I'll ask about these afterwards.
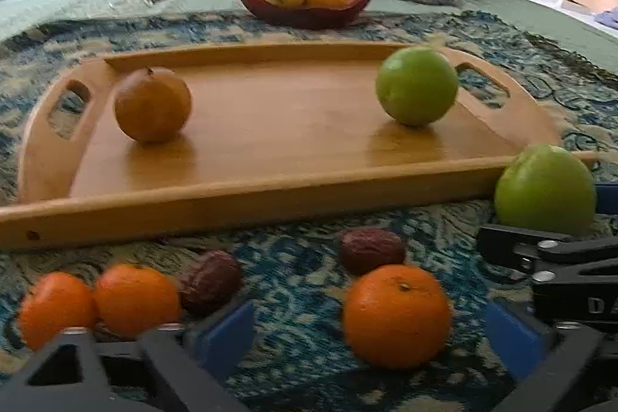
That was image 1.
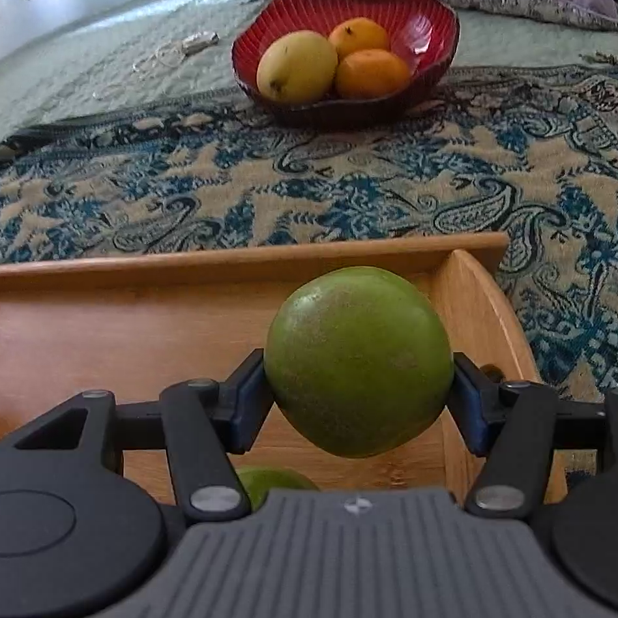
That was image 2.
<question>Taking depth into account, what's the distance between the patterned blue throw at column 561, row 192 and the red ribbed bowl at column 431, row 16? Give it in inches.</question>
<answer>around 9.4 in</answer>
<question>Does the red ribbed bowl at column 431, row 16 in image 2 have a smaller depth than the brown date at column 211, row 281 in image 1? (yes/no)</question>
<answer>no</answer>
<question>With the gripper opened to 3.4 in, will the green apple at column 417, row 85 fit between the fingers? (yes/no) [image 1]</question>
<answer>yes</answer>
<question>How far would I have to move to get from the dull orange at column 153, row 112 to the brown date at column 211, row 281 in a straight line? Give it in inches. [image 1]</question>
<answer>around 5.1 in</answer>
